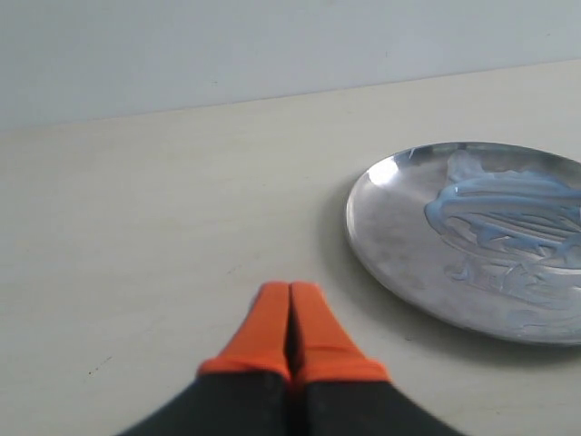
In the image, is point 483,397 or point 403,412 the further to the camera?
point 483,397

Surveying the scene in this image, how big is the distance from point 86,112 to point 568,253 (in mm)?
590

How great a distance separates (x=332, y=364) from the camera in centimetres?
7.9

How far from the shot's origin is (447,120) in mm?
557

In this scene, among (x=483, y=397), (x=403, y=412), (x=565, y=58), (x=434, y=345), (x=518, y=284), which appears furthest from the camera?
(x=565, y=58)

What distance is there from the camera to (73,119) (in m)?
0.627

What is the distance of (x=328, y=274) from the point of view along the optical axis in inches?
14.10

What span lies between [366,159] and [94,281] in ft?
0.977

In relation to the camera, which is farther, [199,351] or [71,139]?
[71,139]

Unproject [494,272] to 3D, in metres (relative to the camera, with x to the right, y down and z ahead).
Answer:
(0.157, 0.057, 0.344)

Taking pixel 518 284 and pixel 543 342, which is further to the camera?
pixel 518 284

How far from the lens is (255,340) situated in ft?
0.281

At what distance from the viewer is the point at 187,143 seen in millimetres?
557

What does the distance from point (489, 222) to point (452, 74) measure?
0.353m

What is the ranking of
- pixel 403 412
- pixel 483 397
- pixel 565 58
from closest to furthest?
pixel 403 412 → pixel 483 397 → pixel 565 58

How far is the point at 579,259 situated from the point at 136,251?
363mm

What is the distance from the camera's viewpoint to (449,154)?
18.54 inches

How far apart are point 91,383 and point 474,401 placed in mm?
240

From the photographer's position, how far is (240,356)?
80 millimetres

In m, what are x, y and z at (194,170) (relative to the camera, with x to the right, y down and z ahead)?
(-0.106, -0.031, 0.502)

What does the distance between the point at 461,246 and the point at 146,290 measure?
258 millimetres

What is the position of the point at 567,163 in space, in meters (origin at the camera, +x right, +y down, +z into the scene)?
(0.268, -0.033, 0.434)

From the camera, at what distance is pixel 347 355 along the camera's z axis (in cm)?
8.3
